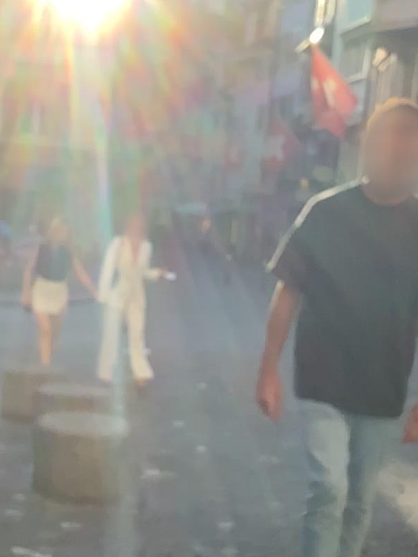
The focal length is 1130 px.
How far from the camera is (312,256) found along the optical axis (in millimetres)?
3759

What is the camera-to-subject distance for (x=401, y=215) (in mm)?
3807

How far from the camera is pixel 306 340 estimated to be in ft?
12.4

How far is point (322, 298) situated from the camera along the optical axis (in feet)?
12.4
